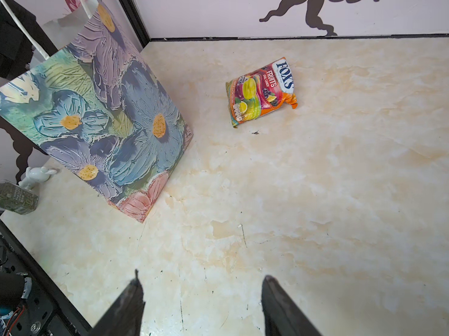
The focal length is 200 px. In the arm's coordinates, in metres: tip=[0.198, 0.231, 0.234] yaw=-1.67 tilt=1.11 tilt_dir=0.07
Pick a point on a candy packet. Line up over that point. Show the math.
Candy packet: at (261, 91)
Where the gripper would land: (252, 311)
Offset right in the image ≈ 0.076 m
Offset up in the image ≈ 0.344 m
Image right, in the arm's axes = (cos(yaw), sin(yaw)) = (cos(-1.67), sin(-1.67)) = (-0.099, -0.995)
Image up, in the arm's axes = (-sin(yaw), cos(yaw)) = (0.995, -0.099)
Move = offset right × image right + offset up × image up = 0.076 × (-0.099, -0.995) + 0.344 × (0.995, -0.099) = (0.335, -0.110) m
Target = tip + move = (0.198, 0.231) + (0.335, -0.110) = (0.533, 0.121) m
Length of the move = √(0.335² + (-0.110)²) = 0.353 m
Lined up already (within 0.02 m)? 0.353 ≥ 0.02, so no
